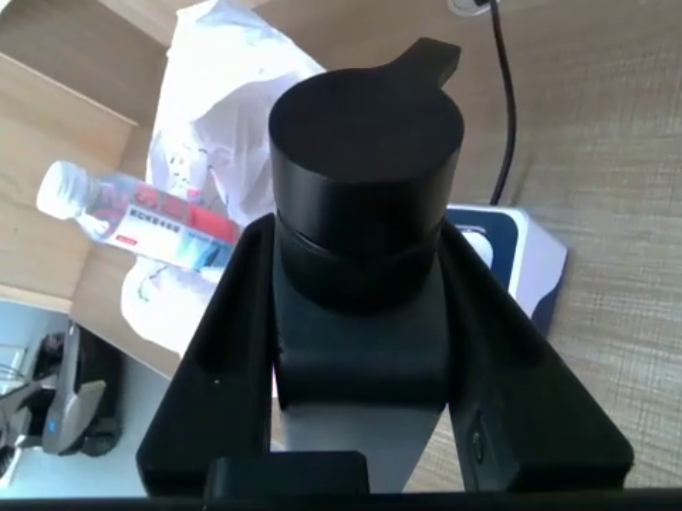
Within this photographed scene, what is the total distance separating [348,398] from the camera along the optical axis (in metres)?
0.091

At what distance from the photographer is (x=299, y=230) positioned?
0.269 ft

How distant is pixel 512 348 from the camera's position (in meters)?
0.084

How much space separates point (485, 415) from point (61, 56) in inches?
30.29

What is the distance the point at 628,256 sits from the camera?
0.815 feet

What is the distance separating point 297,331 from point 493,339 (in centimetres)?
3.7

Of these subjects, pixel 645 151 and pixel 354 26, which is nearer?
pixel 645 151

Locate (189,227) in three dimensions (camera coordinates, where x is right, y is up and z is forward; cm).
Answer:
(-12.1, 2.2, 35.8)

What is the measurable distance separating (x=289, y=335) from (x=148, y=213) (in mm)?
280

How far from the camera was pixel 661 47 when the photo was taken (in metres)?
0.262

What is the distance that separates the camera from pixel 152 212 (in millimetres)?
335

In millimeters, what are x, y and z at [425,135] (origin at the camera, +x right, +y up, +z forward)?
(14, 20, 78)

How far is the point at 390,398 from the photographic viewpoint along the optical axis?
0.092 meters

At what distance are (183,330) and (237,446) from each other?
30.8 cm

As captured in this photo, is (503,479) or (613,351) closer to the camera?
(503,479)

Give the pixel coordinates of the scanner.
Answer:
(529, 249)

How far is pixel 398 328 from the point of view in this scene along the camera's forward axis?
9.3 centimetres

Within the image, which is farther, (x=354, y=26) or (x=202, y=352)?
(x=354, y=26)
